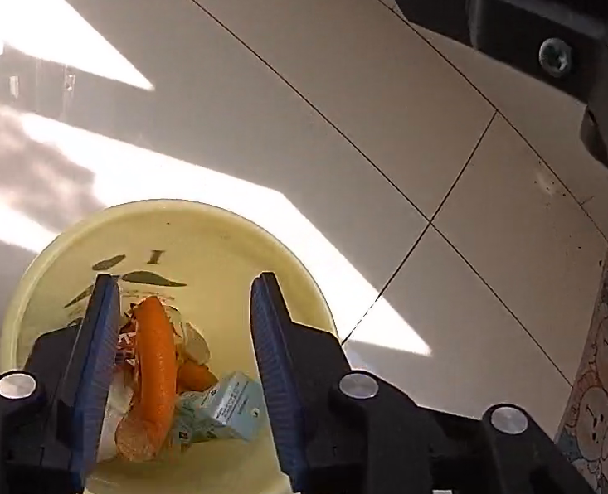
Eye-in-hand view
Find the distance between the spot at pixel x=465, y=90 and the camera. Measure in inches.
about 38.5 inches
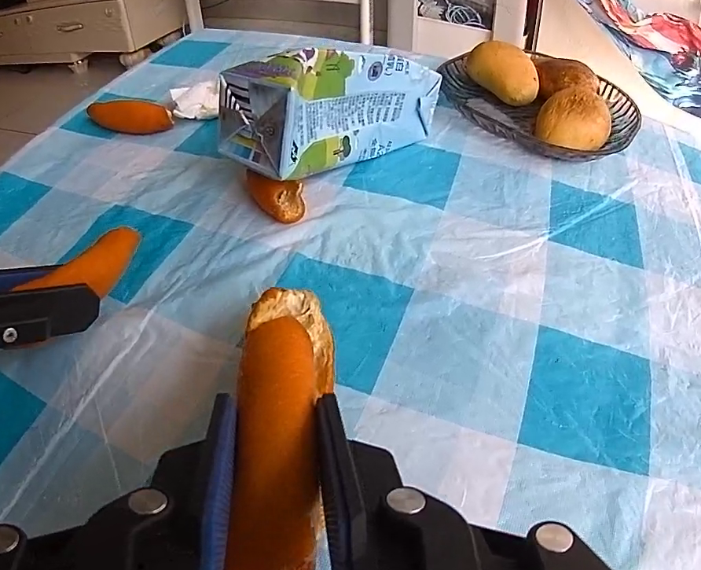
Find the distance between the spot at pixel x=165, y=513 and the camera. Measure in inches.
about 2.8 inches
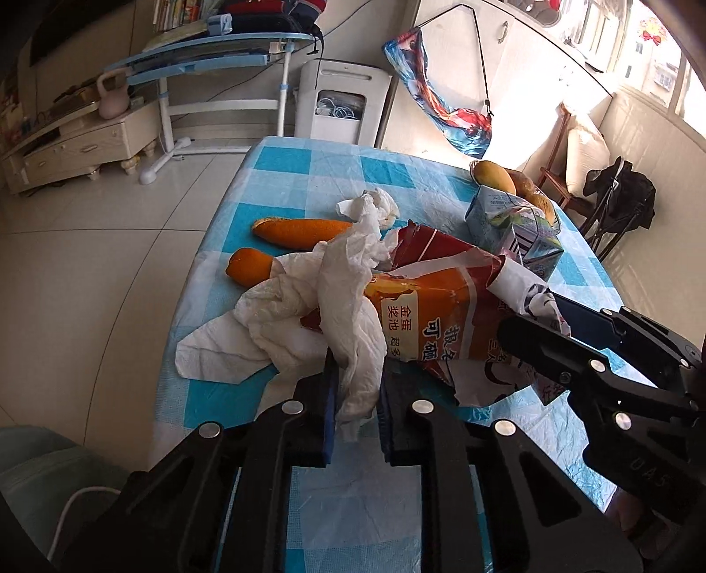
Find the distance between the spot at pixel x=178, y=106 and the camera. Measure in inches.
about 33.3 inches
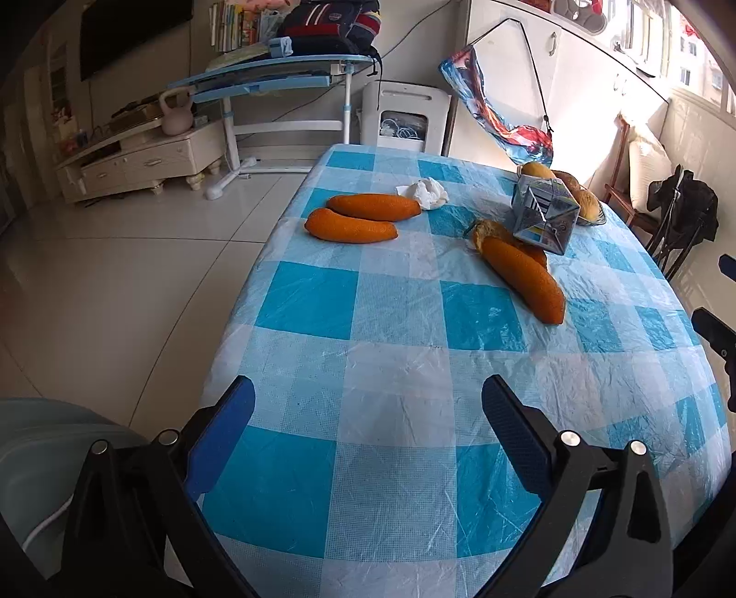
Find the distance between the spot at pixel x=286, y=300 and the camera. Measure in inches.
about 6.6 inches
